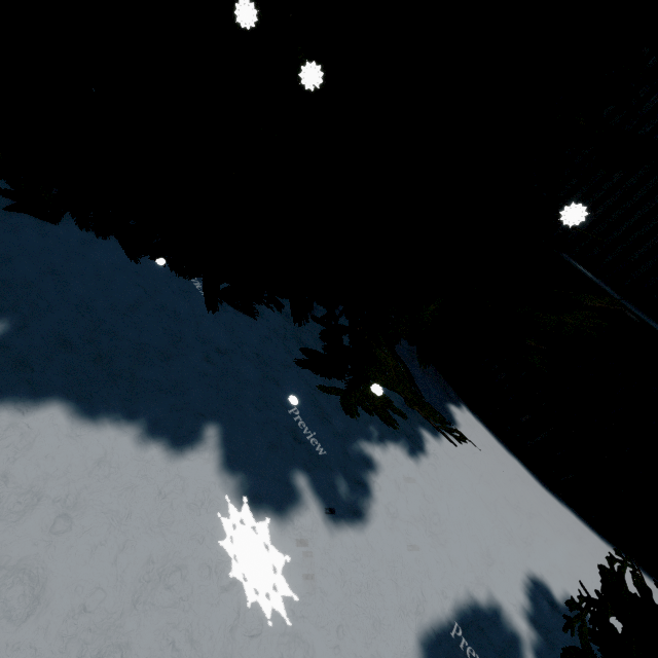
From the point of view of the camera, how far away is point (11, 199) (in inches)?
149

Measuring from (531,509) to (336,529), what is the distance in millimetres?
3524

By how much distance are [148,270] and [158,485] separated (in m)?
2.72

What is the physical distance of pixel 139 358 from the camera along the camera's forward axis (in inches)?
130

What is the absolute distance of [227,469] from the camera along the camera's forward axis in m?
3.00

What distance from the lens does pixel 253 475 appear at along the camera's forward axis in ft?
10.1

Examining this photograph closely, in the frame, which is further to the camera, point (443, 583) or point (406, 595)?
point (443, 583)

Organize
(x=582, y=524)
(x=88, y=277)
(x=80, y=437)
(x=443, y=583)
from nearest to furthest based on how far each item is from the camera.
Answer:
(x=80, y=437), (x=443, y=583), (x=88, y=277), (x=582, y=524)

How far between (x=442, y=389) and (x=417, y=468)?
210cm

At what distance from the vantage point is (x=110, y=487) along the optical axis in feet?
8.04

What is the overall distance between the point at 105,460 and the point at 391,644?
2.74 m

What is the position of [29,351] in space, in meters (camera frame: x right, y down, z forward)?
(-2.57, 0.19, 2.82)

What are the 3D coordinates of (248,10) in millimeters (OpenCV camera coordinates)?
(-328, -1292, 1336)

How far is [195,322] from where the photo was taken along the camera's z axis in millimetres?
4020

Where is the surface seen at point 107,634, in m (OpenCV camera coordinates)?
(-1.32, 1.82, 1.96)

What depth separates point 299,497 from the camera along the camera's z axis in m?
3.16

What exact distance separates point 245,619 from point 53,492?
160 cm

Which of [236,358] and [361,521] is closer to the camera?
[361,521]

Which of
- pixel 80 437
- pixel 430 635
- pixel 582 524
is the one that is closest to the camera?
pixel 80 437

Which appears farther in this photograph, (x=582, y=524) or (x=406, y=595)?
(x=582, y=524)

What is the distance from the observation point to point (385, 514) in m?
3.53

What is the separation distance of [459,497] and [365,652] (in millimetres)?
2254

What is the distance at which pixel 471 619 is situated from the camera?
3205 millimetres
